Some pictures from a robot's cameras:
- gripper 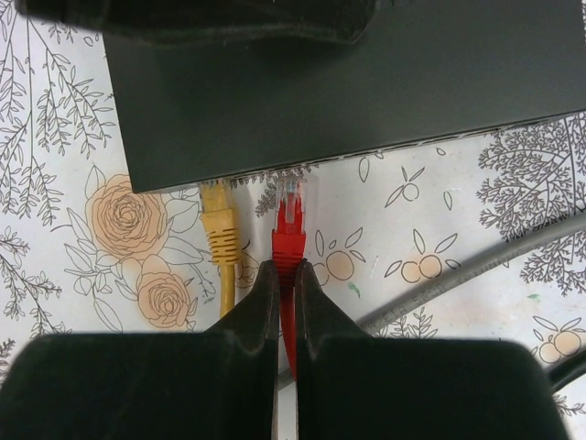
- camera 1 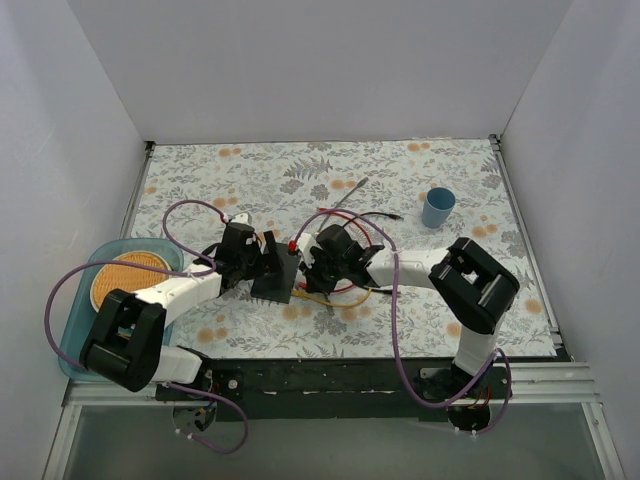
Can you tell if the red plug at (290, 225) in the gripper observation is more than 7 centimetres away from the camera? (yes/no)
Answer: yes
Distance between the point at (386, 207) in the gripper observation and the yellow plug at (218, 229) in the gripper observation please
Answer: 6.8 centimetres
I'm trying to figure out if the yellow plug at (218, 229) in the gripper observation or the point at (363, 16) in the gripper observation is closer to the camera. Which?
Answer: the point at (363, 16) in the gripper observation
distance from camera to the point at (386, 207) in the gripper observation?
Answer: 14.7 centimetres
